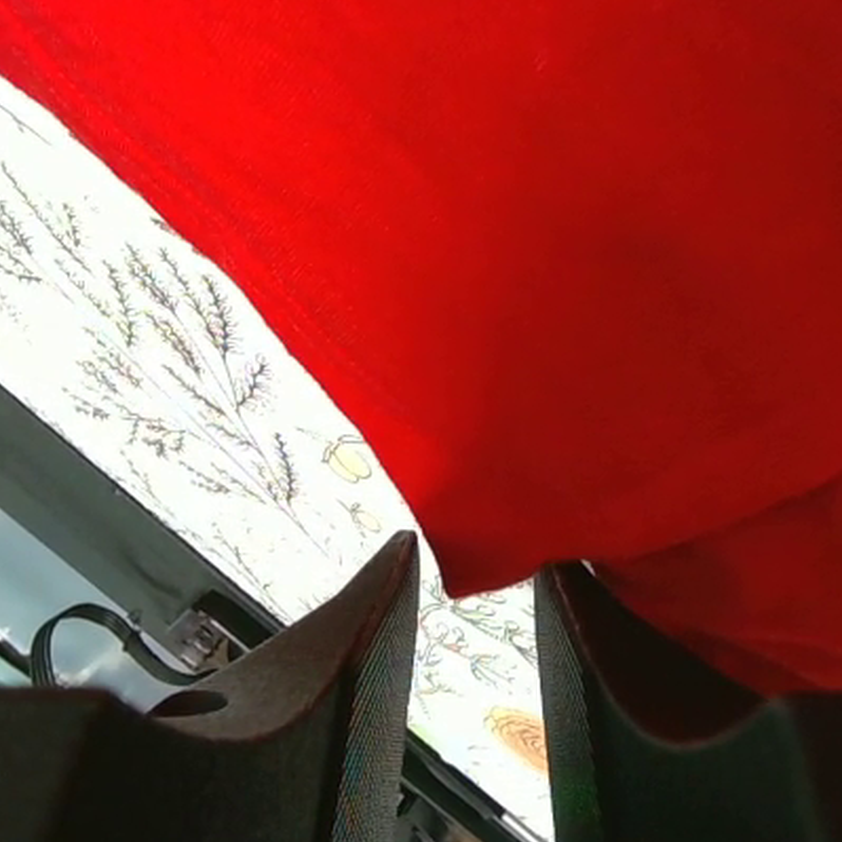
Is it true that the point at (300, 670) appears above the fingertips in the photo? No
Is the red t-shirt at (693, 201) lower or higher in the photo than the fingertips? Higher
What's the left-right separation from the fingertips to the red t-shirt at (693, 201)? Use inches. Right: 0.9 in
